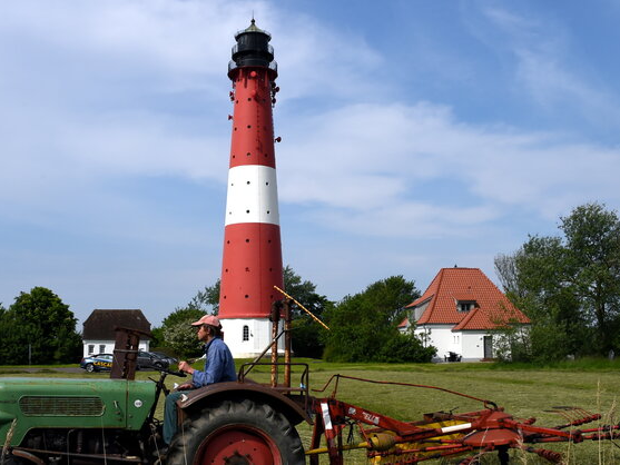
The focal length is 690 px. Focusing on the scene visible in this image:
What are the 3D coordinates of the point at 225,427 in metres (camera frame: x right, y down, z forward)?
(-0.74, 1.71, 6.03)

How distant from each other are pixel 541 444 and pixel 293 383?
20863mm

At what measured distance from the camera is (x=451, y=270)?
199 ft

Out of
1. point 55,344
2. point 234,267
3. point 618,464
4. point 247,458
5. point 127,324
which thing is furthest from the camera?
point 127,324

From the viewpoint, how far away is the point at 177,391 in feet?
21.0

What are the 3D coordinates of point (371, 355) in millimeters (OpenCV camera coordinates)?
(4084, 8270, 46937)

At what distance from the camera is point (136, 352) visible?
6.31 metres

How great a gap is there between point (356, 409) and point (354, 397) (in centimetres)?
1139

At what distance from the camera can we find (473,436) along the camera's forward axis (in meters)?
6.90

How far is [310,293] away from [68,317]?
28.4m

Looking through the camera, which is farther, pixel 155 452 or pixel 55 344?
pixel 55 344

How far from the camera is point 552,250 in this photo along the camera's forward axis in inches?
1766

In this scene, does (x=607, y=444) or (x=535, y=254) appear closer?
(x=607, y=444)

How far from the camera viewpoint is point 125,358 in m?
6.33

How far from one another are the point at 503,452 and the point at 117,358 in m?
3.88

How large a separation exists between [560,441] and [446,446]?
103 centimetres

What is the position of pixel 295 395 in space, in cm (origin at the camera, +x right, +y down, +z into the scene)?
(-14, 159, 677)

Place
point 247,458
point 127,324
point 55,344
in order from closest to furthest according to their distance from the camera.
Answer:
point 247,458 → point 55,344 → point 127,324

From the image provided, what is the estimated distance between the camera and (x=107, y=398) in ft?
19.8

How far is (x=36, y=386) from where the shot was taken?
5993 mm

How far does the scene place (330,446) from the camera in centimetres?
637

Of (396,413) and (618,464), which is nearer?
(618,464)

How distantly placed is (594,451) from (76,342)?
51.9 meters
